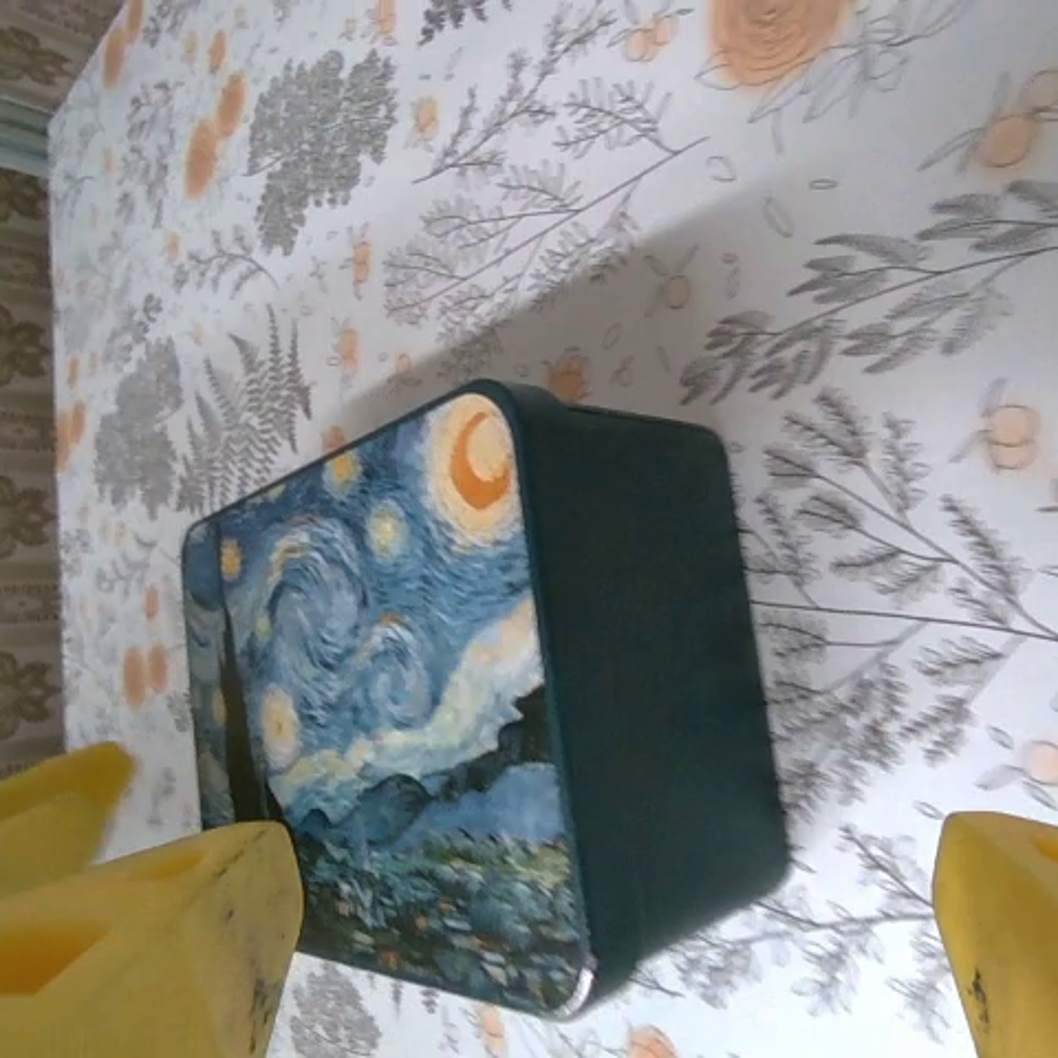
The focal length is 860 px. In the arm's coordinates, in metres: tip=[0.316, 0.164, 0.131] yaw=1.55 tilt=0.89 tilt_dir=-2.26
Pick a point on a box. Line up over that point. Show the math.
Box: pixel (474, 651)
Going straight down, the gripper lands at: (1007, 721)
Offset right in the picture ≈ -0.079 m
Offset up in the picture ≈ 0.016 m
Picture right, in the arm's axes = (cos(yaw), sin(yaw)) = (cos(1.55), sin(1.55)) = (0.021, 1.000)
Picture up, in the arm's axes = (-sin(yaw), cos(yaw)) = (-1.000, 0.021)
Move = offset right × picture right + offset up × picture up = -0.079 × (0.021, 1.000) + 0.016 × (-1.000, 0.021) = (-0.018, -0.079) m
Goal = tip + move = (0.316, 0.164) + (-0.018, -0.079) = (0.298, 0.085) m
Distance to move = √((-0.018)² + (-0.079)²) = 0.081 m
Lined up before the move (within 0.02 m)? 0.081 ≥ 0.02, so no
